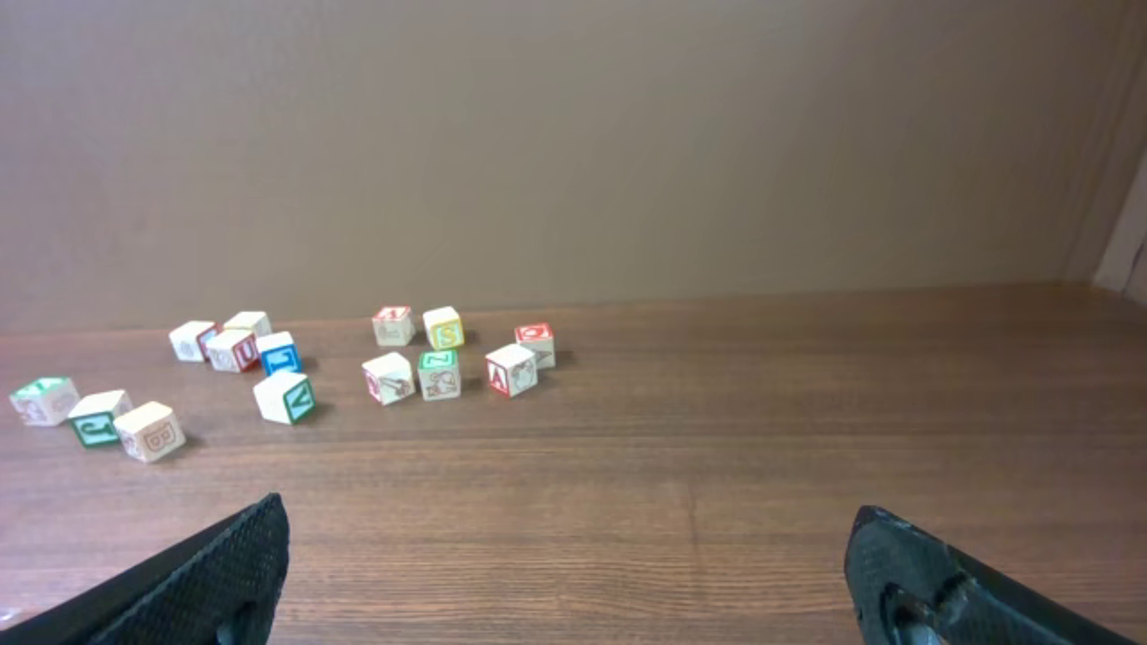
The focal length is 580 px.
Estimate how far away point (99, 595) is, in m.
0.062
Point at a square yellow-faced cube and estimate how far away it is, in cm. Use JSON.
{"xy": [439, 319], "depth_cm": 54.7}
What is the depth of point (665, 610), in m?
0.290
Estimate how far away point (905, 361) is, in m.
0.487
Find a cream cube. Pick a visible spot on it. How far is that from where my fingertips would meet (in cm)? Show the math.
Where the fingertips would meet: at (566, 534), depth ≈ 9.5 cm
Cream cube: at (149, 430), depth ≈ 42.3 cm
Forward = object depth − fingertip depth = 42.3 − 9.5 = 32.8 cm
Right of the fingertips ≈ -30.7 cm
Down from the fingertips ≈ 4.6 cm
Distance = √(forward² + right² + down²) = √(32.8² + (-30.7)² + 4.6²) = 45.2 cm
